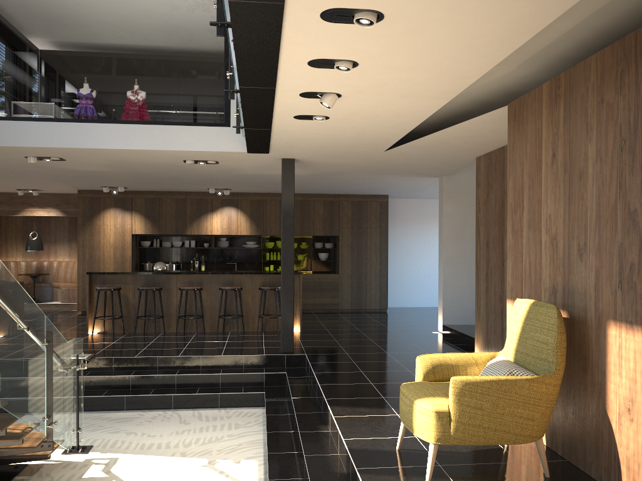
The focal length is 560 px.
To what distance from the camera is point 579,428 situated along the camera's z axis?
144 inches

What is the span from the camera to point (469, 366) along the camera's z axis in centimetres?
404

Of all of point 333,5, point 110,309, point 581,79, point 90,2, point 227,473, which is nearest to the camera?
point 333,5

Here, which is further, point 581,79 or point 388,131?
point 388,131

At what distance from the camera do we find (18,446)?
4.55m

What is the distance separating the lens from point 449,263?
374 inches

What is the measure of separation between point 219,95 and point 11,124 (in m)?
23.7

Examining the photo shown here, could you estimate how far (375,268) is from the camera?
1280 centimetres

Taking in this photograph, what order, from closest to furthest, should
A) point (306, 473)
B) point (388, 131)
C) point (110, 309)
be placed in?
point (306, 473), point (388, 131), point (110, 309)

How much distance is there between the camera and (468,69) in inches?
151

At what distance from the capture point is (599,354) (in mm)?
3454

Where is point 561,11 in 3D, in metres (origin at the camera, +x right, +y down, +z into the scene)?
(1.26, -1.24, 2.90)

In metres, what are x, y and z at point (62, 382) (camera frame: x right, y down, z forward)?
(-2.38, 1.24, 5.12)

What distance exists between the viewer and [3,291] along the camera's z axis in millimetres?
3946

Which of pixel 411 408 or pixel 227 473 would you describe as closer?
pixel 411 408

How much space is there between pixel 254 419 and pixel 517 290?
3.47 metres

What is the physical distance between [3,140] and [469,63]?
19.2ft

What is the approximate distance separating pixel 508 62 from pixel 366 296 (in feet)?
28.2

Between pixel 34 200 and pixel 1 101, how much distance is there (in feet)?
61.9

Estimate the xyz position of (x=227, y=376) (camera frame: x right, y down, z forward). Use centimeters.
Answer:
(-121, 166, 719)

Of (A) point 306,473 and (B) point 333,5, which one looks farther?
(A) point 306,473

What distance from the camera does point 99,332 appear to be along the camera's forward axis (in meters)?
9.35

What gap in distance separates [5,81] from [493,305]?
29.0m
